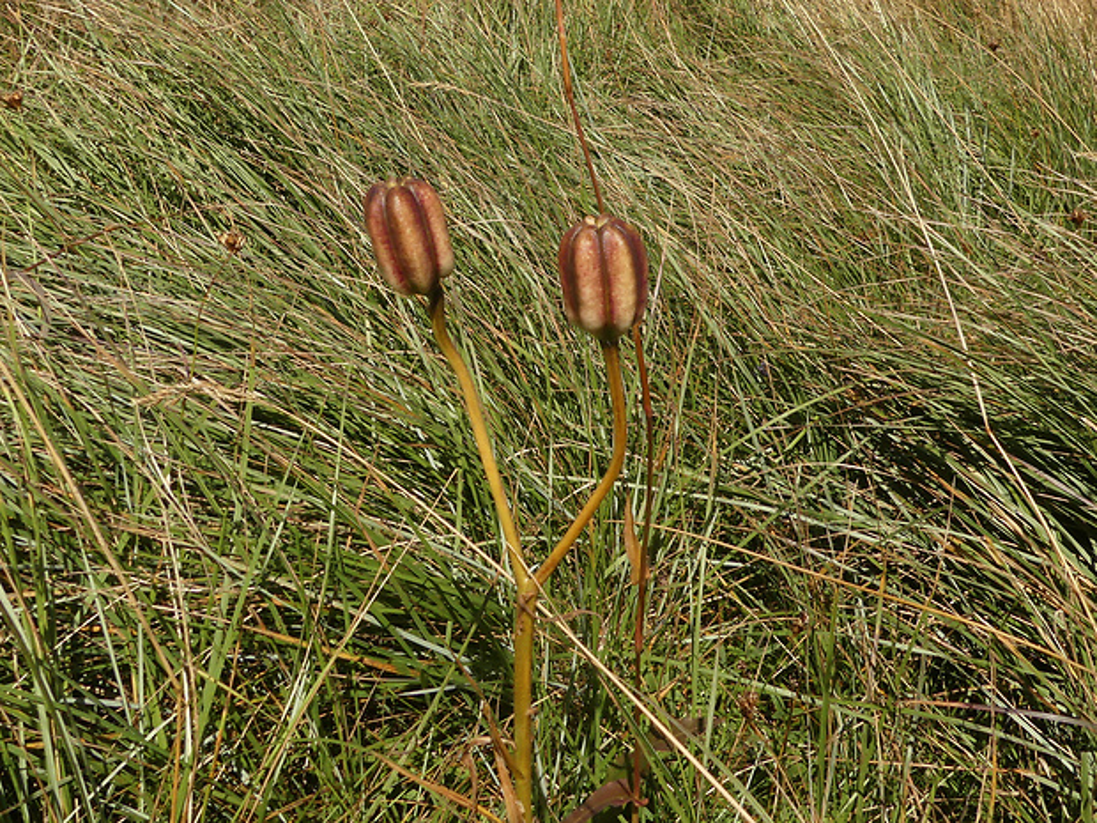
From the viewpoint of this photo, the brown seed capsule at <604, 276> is 16 inches away.
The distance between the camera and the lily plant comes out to 16 inches.
